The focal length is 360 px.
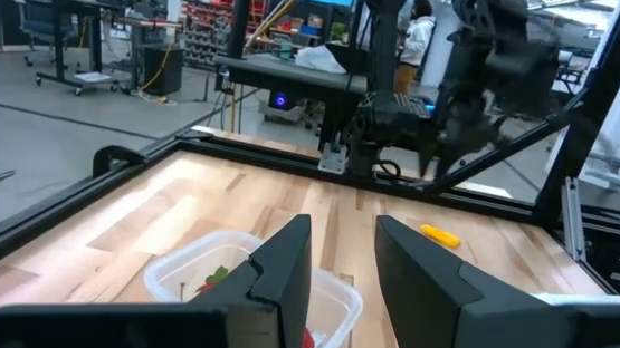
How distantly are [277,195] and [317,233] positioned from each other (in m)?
0.12

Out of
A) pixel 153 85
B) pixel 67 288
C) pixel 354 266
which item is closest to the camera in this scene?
pixel 67 288

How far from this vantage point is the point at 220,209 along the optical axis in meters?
0.53

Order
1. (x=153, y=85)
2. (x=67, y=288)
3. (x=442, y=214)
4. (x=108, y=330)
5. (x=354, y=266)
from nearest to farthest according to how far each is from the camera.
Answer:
(x=108, y=330), (x=67, y=288), (x=354, y=266), (x=442, y=214), (x=153, y=85)

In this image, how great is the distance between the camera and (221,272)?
0.36m

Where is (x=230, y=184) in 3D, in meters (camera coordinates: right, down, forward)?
(-0.133, 0.018, 0.607)

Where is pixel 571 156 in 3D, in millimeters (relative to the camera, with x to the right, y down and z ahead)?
(461, -30, 630)

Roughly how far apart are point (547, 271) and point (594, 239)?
31.7 centimetres

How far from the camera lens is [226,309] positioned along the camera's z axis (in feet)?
0.12

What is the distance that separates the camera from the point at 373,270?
0.47m

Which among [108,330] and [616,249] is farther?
[616,249]

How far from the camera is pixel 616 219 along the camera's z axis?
0.80 m

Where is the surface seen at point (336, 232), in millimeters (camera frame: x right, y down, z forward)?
(39, 86, 531)

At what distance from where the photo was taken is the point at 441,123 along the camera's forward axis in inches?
19.67

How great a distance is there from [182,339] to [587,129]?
2.428 feet

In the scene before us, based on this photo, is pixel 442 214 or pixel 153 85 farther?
pixel 153 85

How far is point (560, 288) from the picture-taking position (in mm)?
516

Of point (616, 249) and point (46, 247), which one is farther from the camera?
point (616, 249)

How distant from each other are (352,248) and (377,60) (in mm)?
296

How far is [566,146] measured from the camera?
625 millimetres

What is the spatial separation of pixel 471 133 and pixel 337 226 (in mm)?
231

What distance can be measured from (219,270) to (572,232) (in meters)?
0.63

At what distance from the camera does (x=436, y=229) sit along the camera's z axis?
0.59 metres
